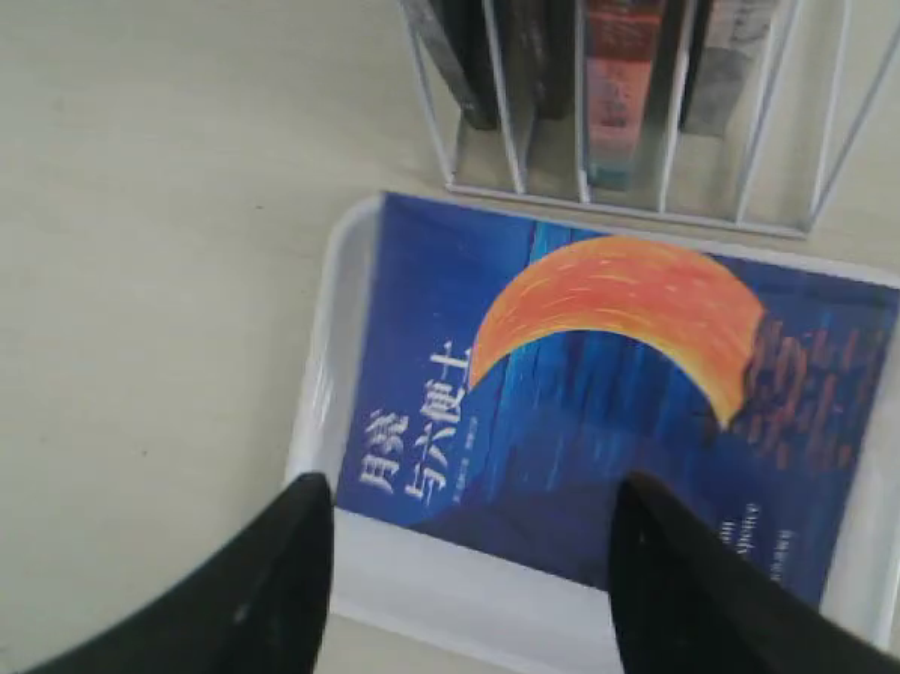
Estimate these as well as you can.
The rack at column 632, row 211 lands on which side, left or right, if the image is flipped top-to-bottom? Right.
Hit the rack at column 632, row 211 sideways toward the farthest side edge of the frame. Which way is that, left or right? Left.
